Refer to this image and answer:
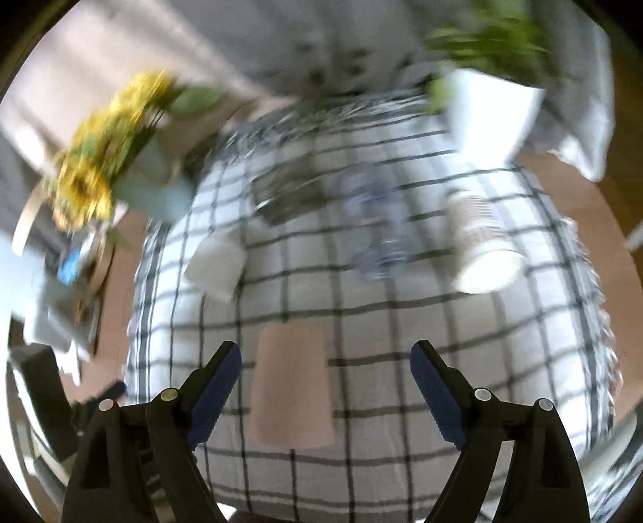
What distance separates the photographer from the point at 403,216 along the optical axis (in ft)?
0.753

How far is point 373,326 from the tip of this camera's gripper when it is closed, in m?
0.127

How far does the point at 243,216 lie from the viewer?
0.353m

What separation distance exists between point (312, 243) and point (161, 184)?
27.6 cm

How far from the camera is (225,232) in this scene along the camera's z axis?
351 millimetres

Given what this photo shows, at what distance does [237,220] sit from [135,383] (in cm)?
32.0

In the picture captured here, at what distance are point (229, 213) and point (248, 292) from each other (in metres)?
0.151

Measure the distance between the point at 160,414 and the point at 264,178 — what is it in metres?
0.310

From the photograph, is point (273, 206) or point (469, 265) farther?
point (273, 206)

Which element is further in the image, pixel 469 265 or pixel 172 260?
pixel 172 260

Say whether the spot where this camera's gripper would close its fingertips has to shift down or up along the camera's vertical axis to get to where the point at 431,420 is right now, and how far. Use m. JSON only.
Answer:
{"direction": "down", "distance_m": 0.102}

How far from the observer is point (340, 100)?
36.7 centimetres

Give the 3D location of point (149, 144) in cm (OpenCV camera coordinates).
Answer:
(-26.4, -19.8, 26.3)

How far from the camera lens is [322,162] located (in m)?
0.359

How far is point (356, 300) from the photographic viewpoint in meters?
0.261

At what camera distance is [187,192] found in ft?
1.294

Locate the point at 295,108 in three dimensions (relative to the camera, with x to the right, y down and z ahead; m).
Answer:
(-0.055, -0.310, 0.382)

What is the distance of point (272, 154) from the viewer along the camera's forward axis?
0.400 metres

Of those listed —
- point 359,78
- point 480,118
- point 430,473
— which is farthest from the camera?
point 359,78

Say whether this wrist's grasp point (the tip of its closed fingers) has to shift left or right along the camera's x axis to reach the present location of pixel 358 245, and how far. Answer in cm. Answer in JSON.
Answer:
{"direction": "right", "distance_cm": 3.0}

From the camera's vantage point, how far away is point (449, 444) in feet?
0.579

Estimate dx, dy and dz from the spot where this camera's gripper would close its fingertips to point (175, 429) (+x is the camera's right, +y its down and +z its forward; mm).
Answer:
(-44, 8, -77)

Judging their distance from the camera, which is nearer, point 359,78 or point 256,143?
point 359,78

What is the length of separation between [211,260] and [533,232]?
0.398m

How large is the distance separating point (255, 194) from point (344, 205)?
129 mm

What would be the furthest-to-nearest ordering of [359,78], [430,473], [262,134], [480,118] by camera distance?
[262,134] > [359,78] > [480,118] > [430,473]

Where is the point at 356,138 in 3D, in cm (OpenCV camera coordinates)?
(5.3, -23.0, 36.6)
